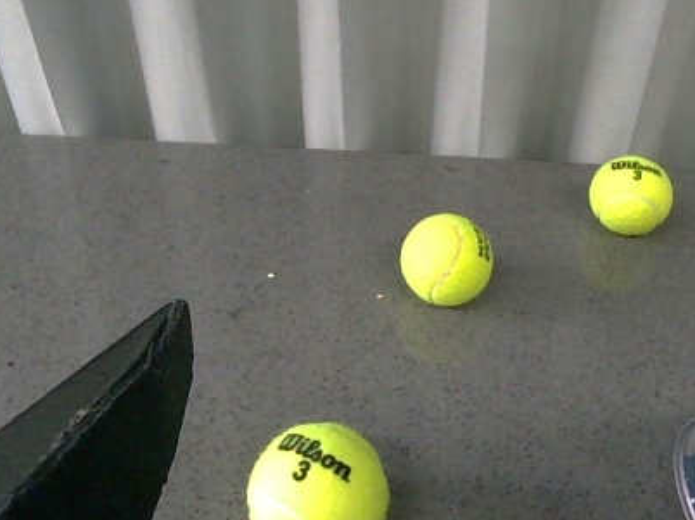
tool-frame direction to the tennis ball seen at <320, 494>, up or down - down
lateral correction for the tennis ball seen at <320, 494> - left: 4.7cm
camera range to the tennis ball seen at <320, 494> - 31.0cm
